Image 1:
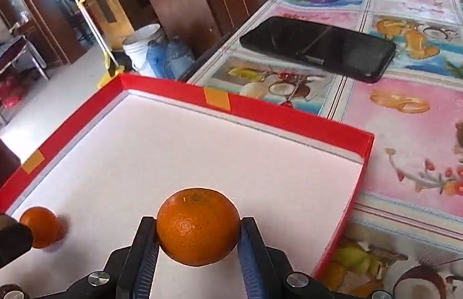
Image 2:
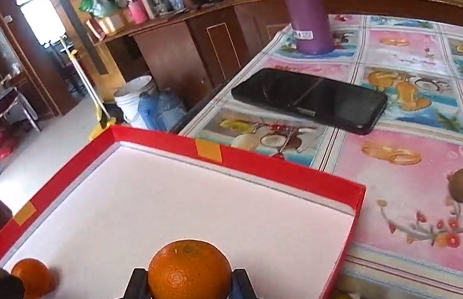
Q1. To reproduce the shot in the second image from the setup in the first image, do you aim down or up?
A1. up

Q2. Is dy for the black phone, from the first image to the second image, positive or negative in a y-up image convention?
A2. negative

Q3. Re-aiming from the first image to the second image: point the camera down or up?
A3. up

